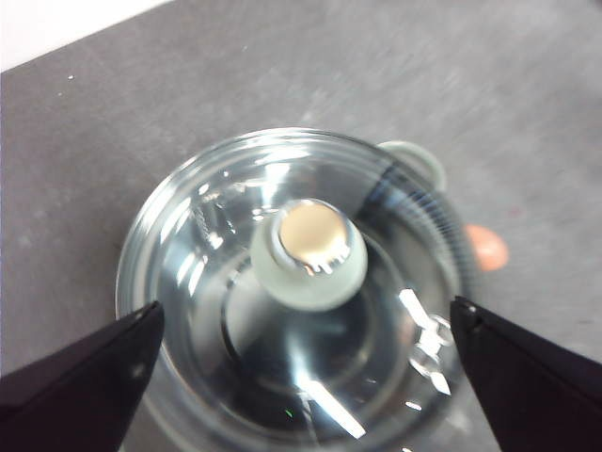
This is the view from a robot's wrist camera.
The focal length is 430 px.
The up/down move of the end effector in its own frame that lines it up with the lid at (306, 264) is 3 centimeters down.
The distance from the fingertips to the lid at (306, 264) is 10 centimeters.
